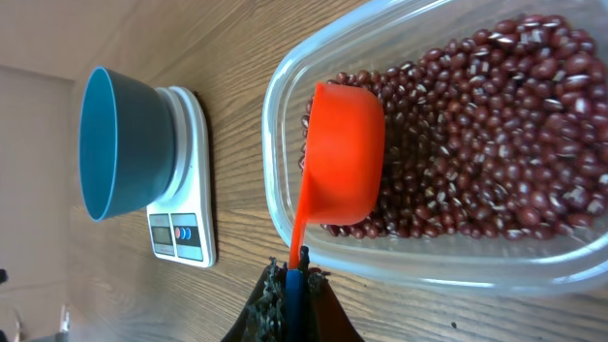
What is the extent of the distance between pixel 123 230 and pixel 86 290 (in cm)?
34.0

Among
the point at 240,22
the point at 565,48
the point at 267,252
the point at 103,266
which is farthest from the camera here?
the point at 103,266

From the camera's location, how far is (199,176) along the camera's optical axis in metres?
0.346

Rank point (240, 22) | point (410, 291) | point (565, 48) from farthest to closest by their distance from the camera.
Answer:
point (240, 22)
point (410, 291)
point (565, 48)

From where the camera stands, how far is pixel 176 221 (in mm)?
384

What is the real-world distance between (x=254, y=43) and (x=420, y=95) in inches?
8.11

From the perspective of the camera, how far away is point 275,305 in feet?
0.221

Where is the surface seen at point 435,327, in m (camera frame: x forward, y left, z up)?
(0.187, -0.078, -0.093)

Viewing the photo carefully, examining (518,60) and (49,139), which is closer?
(518,60)

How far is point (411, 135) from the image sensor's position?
168 millimetres

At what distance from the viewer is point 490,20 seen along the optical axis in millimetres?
136

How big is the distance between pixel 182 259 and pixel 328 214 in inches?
12.58

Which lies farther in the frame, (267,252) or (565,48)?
(267,252)

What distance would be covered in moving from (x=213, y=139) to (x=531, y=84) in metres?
0.309

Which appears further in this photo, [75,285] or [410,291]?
[75,285]

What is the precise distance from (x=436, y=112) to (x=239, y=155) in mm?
214

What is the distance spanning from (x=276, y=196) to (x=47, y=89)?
1091mm

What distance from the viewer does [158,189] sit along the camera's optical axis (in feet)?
1.126

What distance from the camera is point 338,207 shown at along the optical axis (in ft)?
0.398

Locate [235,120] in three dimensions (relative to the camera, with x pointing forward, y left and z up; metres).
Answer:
(0.335, 0.073, 0.054)

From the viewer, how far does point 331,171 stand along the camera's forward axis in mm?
117

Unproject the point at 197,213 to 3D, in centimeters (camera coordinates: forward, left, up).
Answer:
(34.6, 11.8, -4.7)

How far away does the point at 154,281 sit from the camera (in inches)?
19.03
